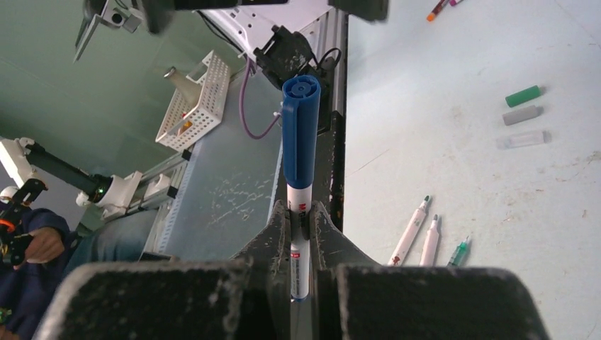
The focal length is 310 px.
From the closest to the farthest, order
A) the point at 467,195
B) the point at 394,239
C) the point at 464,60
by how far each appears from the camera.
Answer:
the point at 467,195
the point at 394,239
the point at 464,60

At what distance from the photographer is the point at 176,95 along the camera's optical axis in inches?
40.53

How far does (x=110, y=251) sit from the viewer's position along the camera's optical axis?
0.904 meters

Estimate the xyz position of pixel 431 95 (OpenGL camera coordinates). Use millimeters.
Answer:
(180, 105, -425)

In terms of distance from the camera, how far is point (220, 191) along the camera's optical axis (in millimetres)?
668

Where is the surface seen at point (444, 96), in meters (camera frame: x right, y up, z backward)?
(0.190, 0.099, -0.410)

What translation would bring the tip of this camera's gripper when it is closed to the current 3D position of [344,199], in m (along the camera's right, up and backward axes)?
(0.060, -0.023, -0.286)

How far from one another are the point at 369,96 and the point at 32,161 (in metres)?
0.944

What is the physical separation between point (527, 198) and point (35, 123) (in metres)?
2.022

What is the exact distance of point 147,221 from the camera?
2.786ft

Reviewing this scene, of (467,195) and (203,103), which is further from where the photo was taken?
(203,103)

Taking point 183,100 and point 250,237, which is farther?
point 183,100

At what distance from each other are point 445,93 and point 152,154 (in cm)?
175.7

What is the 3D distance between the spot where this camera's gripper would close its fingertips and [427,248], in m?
0.221

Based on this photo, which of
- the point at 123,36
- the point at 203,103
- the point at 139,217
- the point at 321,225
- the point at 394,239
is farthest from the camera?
the point at 123,36

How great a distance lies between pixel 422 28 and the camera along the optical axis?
50.7cm

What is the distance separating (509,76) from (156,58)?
5.151 ft

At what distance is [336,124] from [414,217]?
23.7cm

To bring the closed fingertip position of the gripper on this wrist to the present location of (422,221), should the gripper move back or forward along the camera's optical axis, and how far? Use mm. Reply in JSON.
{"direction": "forward", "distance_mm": 193}

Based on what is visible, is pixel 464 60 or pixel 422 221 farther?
pixel 464 60

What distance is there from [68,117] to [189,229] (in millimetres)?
1359

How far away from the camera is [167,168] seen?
3.074 ft

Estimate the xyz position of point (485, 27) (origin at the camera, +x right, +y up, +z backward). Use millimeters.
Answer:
(255, 200, -422)

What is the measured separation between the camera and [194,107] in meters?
0.812

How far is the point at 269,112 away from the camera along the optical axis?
2.320 feet

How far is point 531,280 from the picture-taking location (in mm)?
256

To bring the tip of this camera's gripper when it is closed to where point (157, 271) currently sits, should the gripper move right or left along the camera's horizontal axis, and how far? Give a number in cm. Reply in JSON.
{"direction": "left", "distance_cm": 1.6}
